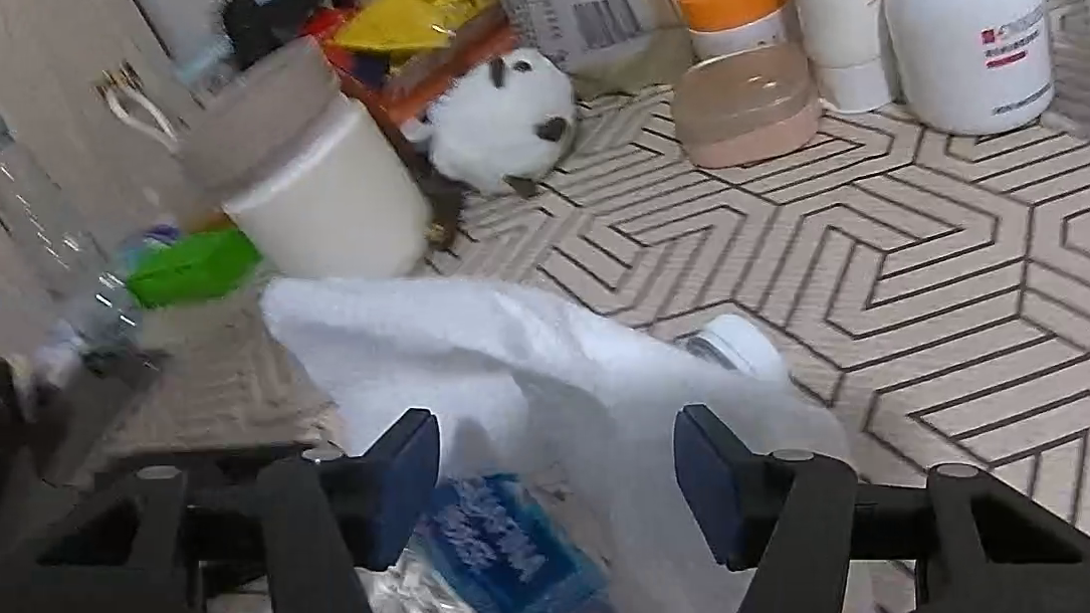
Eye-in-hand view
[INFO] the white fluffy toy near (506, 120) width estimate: 8.8 cm
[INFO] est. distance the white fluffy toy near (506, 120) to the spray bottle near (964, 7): 24.4 cm
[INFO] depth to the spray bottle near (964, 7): 26.2 cm
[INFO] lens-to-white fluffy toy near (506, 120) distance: 40.8 cm
